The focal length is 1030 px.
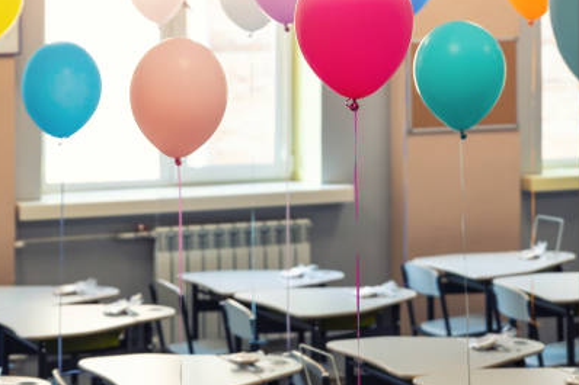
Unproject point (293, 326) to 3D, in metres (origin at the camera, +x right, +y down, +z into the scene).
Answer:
(0.02, 0.73, 5.57)

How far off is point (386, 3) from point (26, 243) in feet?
13.0

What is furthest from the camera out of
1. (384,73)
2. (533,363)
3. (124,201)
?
(124,201)

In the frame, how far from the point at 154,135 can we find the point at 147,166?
338 centimetres

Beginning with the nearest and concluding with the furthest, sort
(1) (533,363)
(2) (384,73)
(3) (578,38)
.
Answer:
(3) (578,38)
(2) (384,73)
(1) (533,363)

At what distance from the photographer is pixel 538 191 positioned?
25.9 ft

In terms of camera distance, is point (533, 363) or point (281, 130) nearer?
point (533, 363)

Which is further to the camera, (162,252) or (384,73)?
(162,252)

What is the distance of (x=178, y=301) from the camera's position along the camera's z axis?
679cm

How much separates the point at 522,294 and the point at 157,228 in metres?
2.47

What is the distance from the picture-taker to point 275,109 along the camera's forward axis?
758cm

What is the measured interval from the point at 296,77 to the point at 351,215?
3.65 feet

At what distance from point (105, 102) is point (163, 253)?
3.67ft

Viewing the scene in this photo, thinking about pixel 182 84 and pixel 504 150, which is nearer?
pixel 182 84

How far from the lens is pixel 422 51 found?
13.4 feet

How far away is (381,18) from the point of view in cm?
325

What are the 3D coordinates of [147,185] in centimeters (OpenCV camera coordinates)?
(-100, -5, 720)

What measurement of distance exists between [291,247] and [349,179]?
2.27 feet

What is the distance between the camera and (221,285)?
608cm

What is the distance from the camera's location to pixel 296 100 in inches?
301

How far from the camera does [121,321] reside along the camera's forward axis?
5.20m

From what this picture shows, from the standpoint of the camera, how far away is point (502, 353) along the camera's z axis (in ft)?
15.4

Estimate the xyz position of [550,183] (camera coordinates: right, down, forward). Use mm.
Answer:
(1966, -66, 7839)
